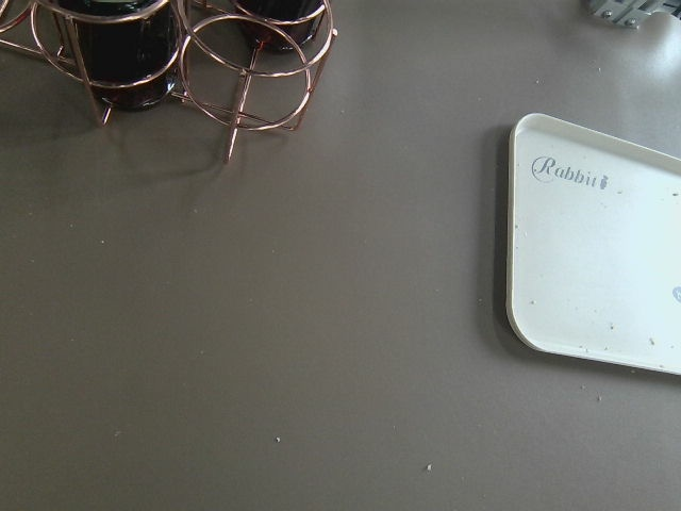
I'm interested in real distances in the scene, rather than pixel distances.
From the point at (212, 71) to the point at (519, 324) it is 12.6 inches.
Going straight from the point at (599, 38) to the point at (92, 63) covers 19.8 inches.
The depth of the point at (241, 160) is 14.8 inches.
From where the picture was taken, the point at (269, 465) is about 12.9 inches away.
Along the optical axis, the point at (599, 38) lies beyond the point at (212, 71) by 5.7 inches.
